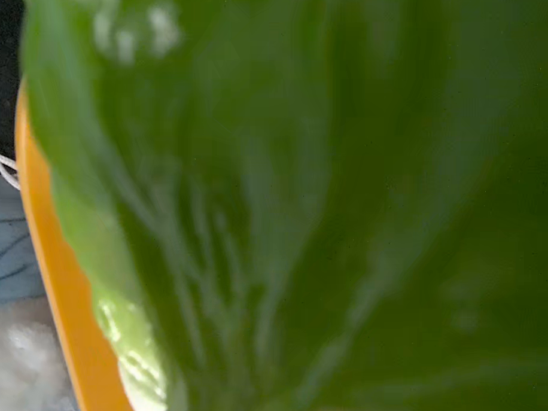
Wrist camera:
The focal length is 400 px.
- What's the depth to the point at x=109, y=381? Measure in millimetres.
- 170 mm
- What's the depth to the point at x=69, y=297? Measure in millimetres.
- 164 mm
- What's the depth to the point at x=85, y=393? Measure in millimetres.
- 172 mm
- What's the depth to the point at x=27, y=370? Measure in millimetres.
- 277 mm
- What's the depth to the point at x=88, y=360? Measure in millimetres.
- 169 mm
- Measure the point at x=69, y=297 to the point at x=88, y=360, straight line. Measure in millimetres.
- 26 mm
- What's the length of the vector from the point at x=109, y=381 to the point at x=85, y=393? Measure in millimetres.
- 12 mm
